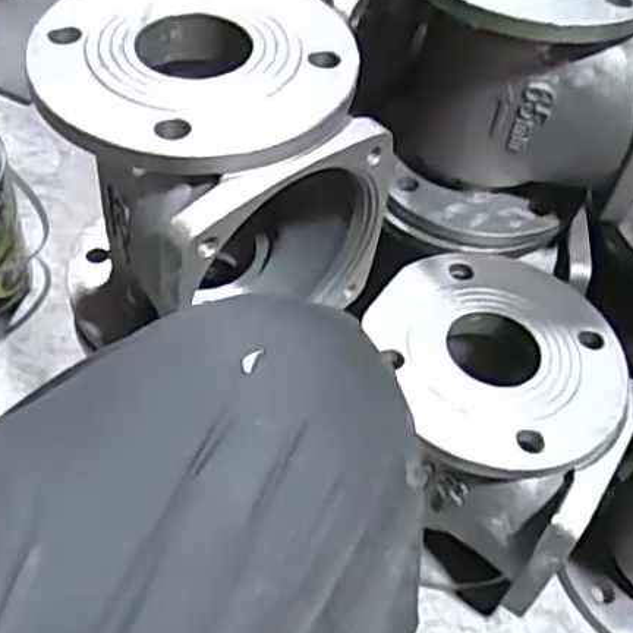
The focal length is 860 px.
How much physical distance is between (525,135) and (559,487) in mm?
233

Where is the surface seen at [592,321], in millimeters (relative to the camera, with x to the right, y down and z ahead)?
(193, 3, 614)

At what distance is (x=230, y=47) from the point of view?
1.571 feet

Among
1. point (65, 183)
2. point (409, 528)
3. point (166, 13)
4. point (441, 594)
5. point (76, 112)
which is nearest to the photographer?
point (409, 528)

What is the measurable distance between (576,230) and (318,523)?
453mm

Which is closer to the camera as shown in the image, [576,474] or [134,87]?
[134,87]

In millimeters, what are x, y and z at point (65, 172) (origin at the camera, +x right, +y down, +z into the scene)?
(-278, -159, 926)

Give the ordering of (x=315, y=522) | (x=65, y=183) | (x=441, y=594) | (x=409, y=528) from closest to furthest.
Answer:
(x=315, y=522)
(x=409, y=528)
(x=441, y=594)
(x=65, y=183)

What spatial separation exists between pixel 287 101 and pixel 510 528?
0.324 m

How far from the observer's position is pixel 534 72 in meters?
0.552

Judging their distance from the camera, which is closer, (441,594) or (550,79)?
(550,79)

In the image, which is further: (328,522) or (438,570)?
(438,570)

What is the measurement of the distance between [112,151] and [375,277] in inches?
10.75

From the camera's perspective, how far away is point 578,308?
62.1 centimetres

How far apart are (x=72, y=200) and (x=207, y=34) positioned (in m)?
0.497

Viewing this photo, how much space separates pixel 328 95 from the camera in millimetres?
437

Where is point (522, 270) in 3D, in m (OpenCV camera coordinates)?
(0.148, -0.034, 0.628)

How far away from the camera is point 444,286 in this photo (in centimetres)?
62.6

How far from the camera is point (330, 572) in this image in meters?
0.291

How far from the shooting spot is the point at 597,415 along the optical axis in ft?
1.850

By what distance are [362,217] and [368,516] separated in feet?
0.830

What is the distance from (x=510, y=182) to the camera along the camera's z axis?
0.637m

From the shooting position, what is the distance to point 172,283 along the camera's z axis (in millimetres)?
417
